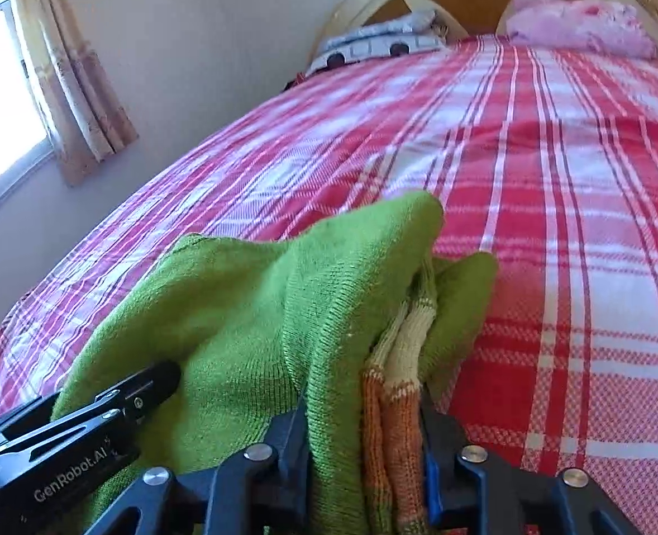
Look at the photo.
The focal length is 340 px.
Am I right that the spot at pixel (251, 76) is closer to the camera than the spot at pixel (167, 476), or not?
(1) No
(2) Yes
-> (1)
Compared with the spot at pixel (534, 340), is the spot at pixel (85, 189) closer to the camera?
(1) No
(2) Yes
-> (1)
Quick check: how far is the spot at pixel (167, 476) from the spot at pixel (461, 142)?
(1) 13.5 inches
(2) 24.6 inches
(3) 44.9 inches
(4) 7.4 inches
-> (1)
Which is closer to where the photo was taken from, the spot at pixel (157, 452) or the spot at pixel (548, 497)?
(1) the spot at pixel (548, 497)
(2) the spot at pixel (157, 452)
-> (1)
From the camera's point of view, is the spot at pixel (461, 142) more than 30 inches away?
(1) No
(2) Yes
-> (1)
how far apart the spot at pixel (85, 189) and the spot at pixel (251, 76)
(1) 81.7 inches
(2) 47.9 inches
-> (2)
